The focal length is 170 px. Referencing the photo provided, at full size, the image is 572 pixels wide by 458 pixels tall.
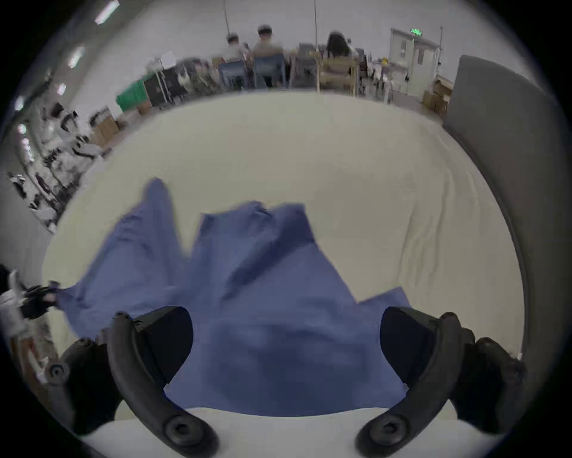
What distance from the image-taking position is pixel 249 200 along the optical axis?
269 mm

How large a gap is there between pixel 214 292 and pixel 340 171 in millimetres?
289

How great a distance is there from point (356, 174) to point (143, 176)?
537 mm

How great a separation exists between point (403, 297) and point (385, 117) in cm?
65.8

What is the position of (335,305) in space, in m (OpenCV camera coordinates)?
(0.055, 0.085, 0.173)

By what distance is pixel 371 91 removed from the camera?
7.171 ft

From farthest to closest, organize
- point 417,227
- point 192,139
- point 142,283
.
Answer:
point 192,139 → point 417,227 → point 142,283

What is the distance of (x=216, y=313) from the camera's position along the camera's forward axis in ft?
0.55

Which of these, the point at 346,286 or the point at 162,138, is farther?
the point at 162,138

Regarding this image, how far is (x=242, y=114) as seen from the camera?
0.51m

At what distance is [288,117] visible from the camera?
460 millimetres

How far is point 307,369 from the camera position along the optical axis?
0.14 metres

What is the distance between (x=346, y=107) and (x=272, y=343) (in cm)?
75.9

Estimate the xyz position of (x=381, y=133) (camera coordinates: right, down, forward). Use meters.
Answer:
(0.287, -0.287, 0.402)

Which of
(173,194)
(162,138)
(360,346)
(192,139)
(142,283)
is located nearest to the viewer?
(360,346)

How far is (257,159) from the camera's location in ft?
1.09

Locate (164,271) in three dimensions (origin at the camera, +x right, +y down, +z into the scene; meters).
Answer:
(-0.172, 0.059, 0.195)

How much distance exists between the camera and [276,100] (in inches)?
23.58

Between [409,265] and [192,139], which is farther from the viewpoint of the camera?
[192,139]

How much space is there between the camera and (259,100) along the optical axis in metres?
0.61

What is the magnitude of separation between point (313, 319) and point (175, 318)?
5.48 inches

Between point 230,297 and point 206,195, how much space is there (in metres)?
0.19

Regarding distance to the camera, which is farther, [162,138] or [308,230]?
[162,138]
